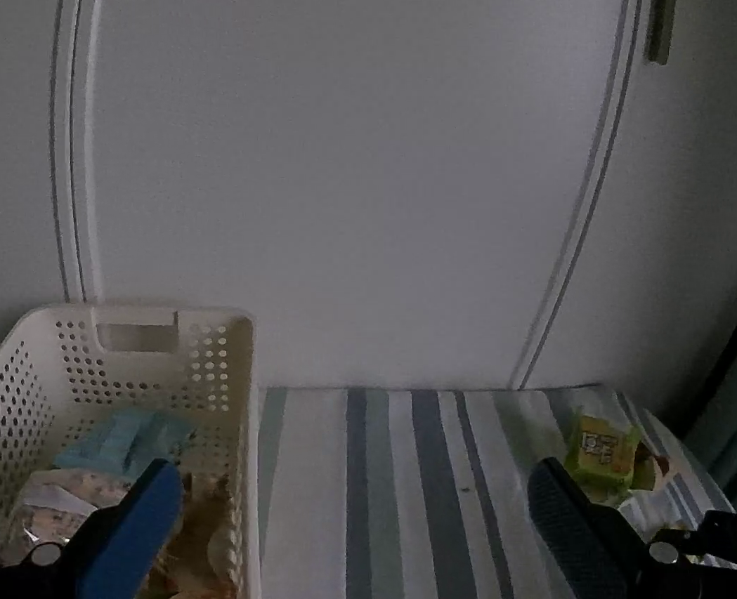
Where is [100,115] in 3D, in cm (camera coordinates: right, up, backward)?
(-19.2, 14.1, -25.4)

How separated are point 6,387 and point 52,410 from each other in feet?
0.243

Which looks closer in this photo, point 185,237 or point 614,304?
point 185,237

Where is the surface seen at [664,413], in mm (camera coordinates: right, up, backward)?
(508, -179, -597)

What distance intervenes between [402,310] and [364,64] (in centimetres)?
21.2

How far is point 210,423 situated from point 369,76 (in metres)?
0.305

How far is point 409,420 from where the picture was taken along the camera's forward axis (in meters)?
0.394

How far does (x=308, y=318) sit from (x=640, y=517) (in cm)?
36.9

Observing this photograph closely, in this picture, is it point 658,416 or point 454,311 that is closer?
point 454,311

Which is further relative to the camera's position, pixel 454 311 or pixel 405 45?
pixel 454 311

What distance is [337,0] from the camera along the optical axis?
0.253 m

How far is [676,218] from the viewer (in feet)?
1.317

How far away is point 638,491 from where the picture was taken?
1.136 feet

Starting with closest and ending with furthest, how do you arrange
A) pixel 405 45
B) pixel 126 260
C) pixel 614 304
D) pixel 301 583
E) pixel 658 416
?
pixel 301 583 < pixel 405 45 < pixel 126 260 < pixel 614 304 < pixel 658 416

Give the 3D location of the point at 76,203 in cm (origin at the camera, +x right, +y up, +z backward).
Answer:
(-22.5, 8.1, -27.8)

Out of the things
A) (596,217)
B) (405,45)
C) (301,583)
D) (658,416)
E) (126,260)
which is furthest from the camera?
(658,416)

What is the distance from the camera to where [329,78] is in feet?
0.924

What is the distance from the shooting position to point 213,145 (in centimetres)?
28.8

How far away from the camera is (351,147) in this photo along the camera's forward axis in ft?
1.019

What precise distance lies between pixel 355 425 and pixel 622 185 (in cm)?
34.8

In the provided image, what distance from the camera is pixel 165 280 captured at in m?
0.329

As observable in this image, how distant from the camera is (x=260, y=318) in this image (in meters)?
0.364

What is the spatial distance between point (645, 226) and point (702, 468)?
11.94 inches
